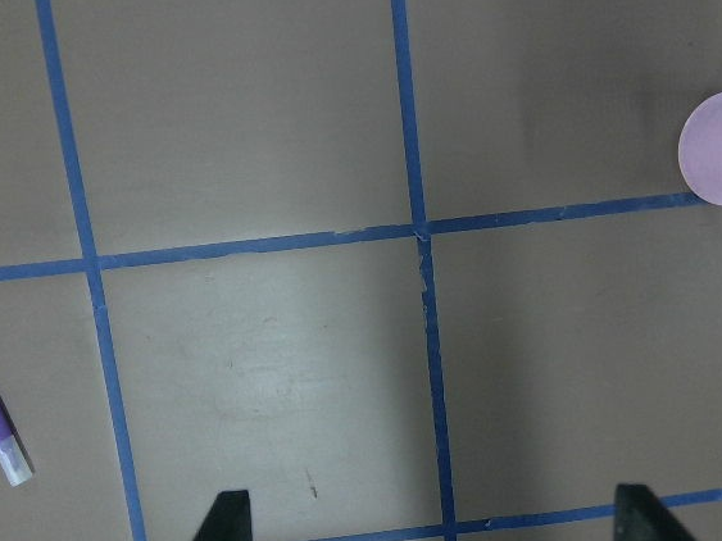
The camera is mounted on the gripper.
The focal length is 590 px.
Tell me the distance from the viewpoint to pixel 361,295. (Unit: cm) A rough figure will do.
44 cm
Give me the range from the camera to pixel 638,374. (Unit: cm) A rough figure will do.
45 cm
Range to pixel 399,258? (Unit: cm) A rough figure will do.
44 cm
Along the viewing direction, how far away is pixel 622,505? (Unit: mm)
136 mm
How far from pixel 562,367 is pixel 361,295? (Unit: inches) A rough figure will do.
6 in
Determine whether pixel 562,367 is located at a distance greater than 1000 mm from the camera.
No
